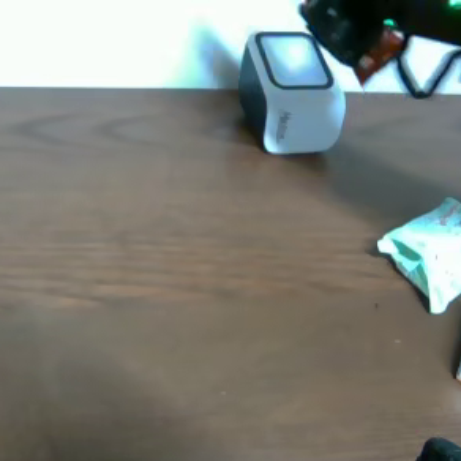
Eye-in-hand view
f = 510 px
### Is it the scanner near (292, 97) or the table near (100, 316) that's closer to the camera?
The table

